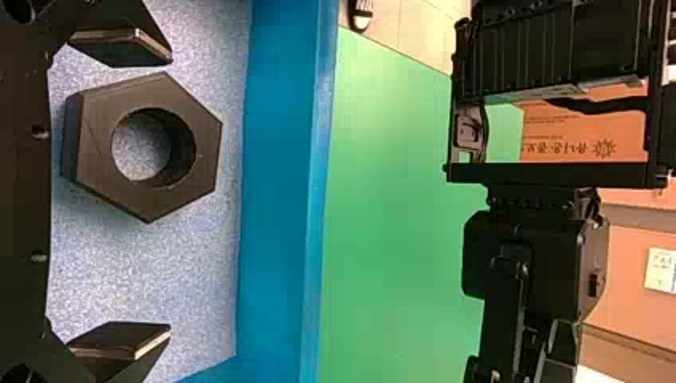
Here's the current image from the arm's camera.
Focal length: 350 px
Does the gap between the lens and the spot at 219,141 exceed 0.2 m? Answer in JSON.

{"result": true}

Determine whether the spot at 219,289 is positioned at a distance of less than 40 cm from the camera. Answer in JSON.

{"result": true}

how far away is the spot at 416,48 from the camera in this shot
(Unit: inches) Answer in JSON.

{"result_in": 66.5}

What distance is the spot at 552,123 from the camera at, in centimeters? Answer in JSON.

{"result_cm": 218.6}

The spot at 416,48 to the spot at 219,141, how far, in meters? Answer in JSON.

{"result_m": 1.647}

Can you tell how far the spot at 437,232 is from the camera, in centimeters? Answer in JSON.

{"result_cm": 62.0}

